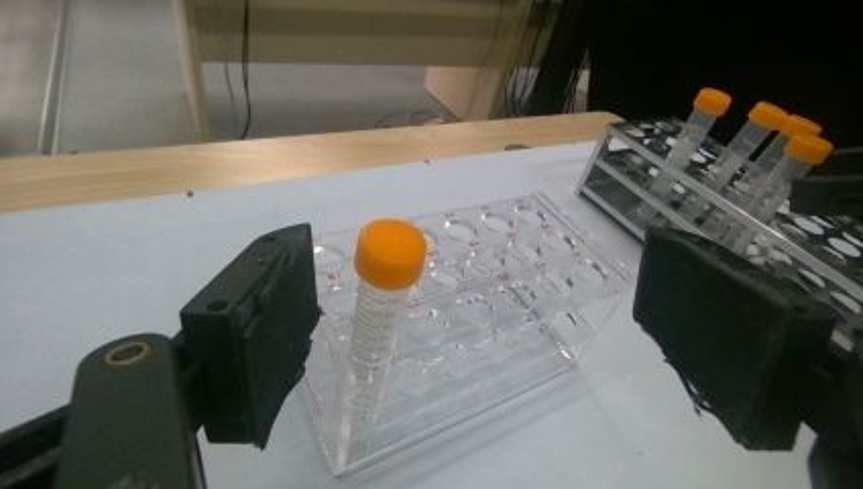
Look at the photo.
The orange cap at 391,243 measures 2.0 centimetres across.
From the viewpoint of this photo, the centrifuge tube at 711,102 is 30.7 centimetres away.
